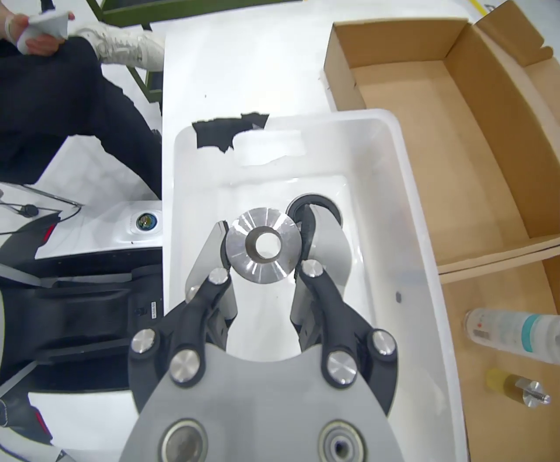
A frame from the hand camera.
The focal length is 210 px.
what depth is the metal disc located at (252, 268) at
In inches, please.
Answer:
around 4.1 inches
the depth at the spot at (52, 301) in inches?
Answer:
around 18.3 inches
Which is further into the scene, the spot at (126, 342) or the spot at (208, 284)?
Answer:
the spot at (126, 342)
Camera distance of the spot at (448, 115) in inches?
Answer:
around 11.2 inches
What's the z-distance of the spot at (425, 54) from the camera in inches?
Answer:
around 11.9 inches
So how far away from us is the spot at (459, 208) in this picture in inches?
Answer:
around 9.8 inches
